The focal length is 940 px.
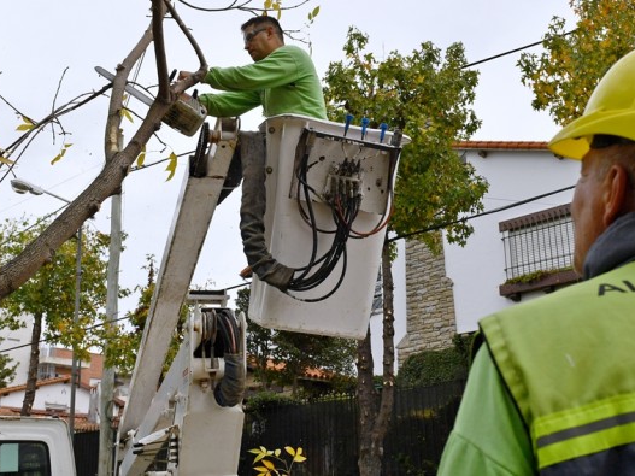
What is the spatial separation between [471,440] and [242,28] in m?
4.66

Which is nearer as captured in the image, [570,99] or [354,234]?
[354,234]

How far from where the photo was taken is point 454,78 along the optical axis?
43.7ft

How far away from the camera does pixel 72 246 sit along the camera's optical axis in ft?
74.7

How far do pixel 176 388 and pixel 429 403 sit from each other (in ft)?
30.6

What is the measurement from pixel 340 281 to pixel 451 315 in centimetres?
1601

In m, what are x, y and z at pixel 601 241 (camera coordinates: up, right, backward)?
(-0.01, 0.48, -1.57)

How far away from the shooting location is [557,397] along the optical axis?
1248 mm

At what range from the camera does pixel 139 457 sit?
18.5ft

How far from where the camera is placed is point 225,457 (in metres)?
5.25

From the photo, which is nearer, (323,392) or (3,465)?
(3,465)

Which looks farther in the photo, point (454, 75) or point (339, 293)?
point (454, 75)

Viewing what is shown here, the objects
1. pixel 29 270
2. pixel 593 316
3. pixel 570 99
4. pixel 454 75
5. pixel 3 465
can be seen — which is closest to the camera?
pixel 593 316

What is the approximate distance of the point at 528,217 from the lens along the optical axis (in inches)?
781

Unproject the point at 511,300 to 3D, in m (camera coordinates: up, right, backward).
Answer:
(-1.29, 4.00, -19.22)

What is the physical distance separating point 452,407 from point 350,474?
2425mm

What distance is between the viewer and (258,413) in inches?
659

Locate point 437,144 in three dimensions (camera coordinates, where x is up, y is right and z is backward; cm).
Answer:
(127, 163, -1268)

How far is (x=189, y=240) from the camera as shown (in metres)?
5.64

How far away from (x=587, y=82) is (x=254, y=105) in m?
6.23

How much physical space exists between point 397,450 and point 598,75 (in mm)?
6685

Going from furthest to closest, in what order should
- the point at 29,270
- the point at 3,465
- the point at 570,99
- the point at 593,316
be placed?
1. the point at 570,99
2. the point at 3,465
3. the point at 29,270
4. the point at 593,316

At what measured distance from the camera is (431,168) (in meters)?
12.7
